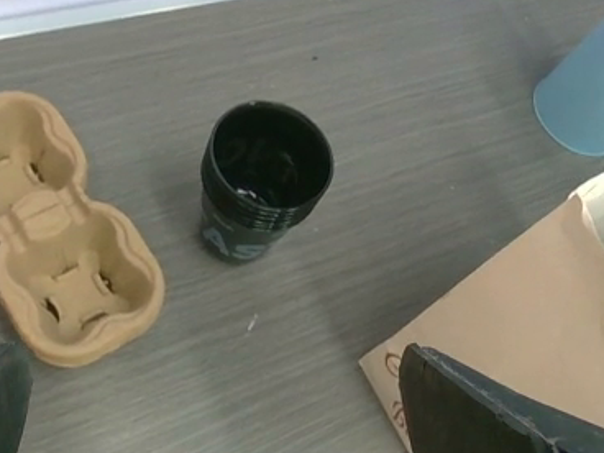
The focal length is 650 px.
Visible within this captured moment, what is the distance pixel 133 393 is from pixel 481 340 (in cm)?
24.9

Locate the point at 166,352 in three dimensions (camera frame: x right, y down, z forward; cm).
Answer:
(-10.5, 9.7, 48.6)

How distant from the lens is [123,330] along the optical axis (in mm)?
421

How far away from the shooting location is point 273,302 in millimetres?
534

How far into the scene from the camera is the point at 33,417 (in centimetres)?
43.4

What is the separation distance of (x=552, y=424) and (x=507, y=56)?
0.725 m

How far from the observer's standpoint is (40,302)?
0.440m

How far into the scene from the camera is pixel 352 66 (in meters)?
0.684

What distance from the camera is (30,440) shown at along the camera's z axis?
1.399 feet

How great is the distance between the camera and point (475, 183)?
661 mm

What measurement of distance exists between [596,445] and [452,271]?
0.524m

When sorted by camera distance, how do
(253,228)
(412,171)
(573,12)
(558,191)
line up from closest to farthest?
(253,228), (412,171), (558,191), (573,12)

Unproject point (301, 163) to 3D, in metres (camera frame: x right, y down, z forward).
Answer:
(-0.002, -0.047, 0.492)

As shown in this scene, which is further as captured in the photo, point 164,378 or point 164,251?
point 164,251

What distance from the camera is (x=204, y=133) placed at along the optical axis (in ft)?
1.936

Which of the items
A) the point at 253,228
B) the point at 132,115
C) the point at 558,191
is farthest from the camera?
the point at 558,191

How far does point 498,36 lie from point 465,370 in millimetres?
714

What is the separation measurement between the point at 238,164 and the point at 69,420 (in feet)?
0.760

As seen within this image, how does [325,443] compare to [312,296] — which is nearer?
[325,443]

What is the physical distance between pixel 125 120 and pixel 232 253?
165mm

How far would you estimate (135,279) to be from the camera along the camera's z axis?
0.452 metres

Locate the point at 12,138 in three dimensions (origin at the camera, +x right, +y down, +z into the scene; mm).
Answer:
(-227, -70, 490)
